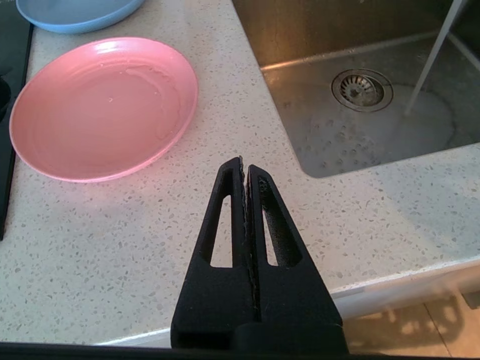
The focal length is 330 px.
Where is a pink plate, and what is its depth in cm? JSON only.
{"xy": [103, 107], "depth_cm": 37.6}
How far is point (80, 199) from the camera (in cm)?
32.1
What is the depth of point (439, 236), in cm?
26.9
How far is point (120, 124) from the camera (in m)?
0.362
